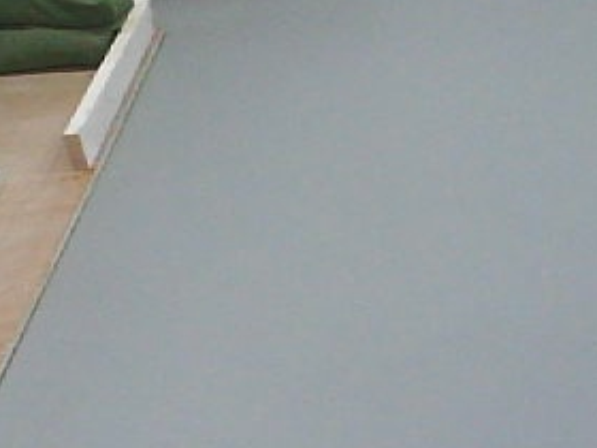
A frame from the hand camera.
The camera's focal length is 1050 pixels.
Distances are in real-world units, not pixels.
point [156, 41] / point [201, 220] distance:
2.7 ft
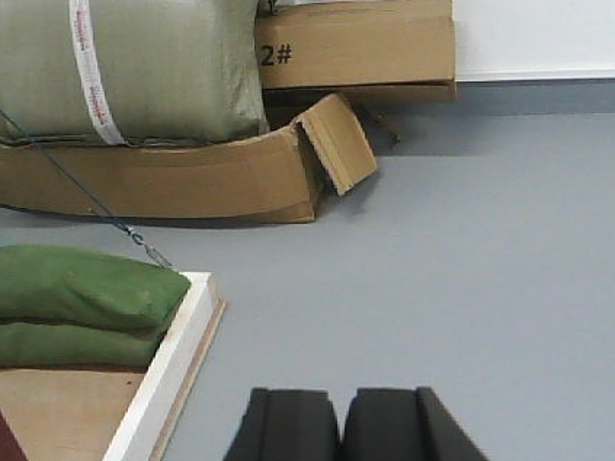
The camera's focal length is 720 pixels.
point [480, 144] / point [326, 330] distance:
2.7 ft
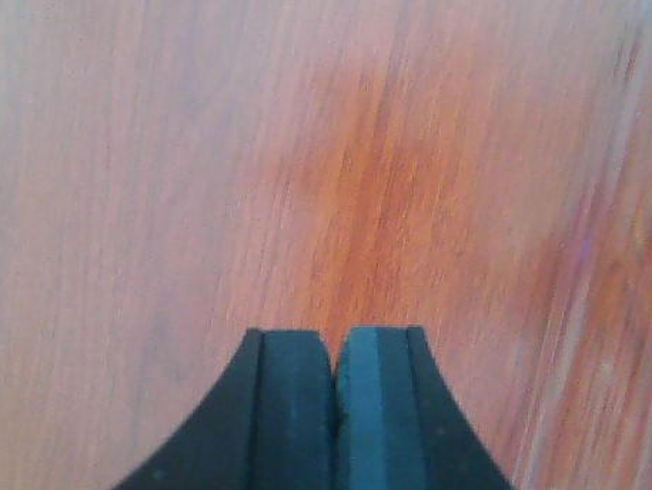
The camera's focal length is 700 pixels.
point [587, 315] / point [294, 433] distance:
0.6 ft
